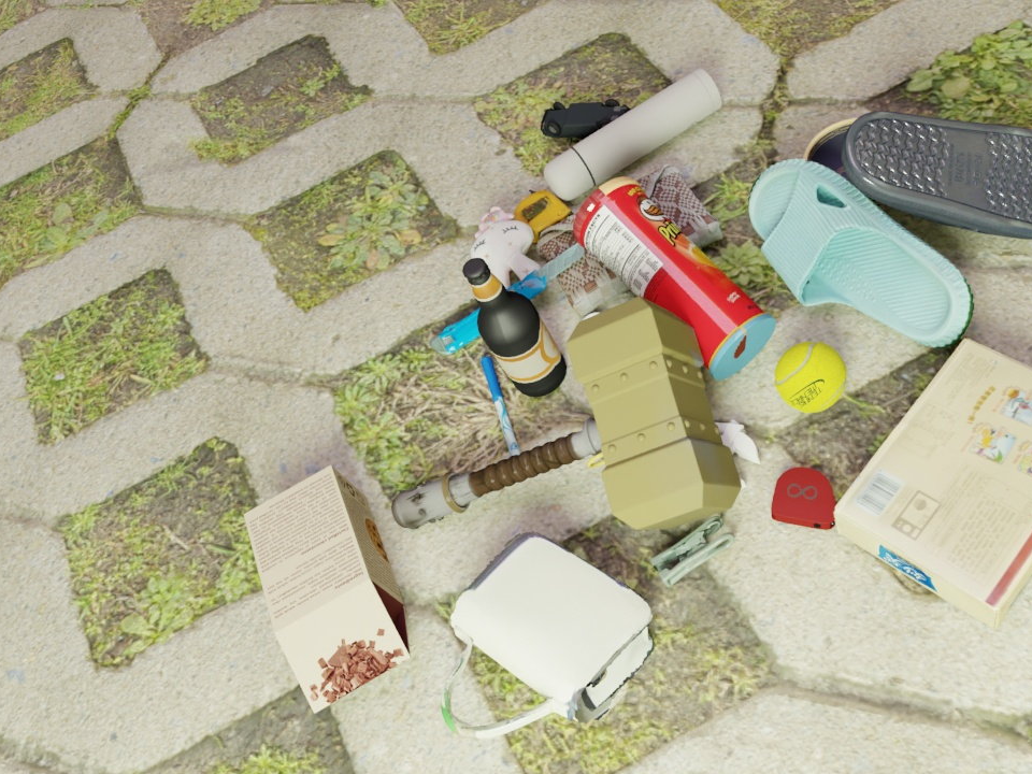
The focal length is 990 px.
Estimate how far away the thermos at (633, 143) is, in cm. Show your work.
Edge pixels: (549, 189), (715, 83)
Physical size parallel to the image plane ≈ 23.1 cm
Size in pixels = sqrt((715 - 549)^2 + (189 - 83)^2) = 197 px
Depth = focal length * physical size / size in pixels = 990 * 23.1 / 197 = 116.1 cm
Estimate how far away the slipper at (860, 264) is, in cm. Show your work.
Edge pixels: (756, 180), (957, 340)
Physical size parallel to the image plane ≈ 24.8 cm
Size in pixels = sqrt((957 - 756)^2 + (340 - 180)^2) = 257 px
Depth = focal length * physical size / size in pixels = 990 * 24.8 / 257 = 95.5 cm
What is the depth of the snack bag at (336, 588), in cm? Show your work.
Edge pixels: (292, 485), (363, 684)
Physical size parallel to the image plane ≈ 19.5 cm
Size in pixels = sqrt((363 - 292)^2 + (684 - 485)^2) = 211 px
Depth = focal length * physical size / size in pixels = 990 * 19.5 / 211 = 91.5 cm
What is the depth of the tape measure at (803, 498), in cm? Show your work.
Edge pixels: (771, 500), (836, 500)
Physical size parallel to the image plane ≈ 5.7 cm
Size in pixels = 836 - 771 = 65 px
Depth = focal length * physical size / size in pixels = 990 * 5.7 / 65 = 86.8 cm
